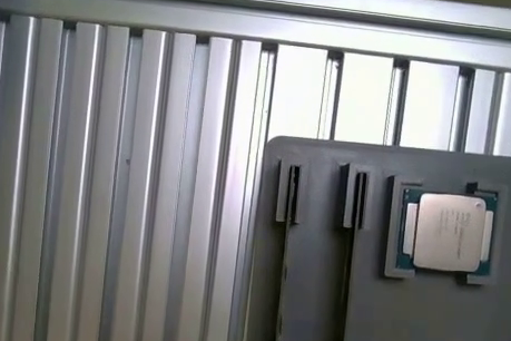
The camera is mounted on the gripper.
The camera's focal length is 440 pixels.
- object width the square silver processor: 3.8 centimeters
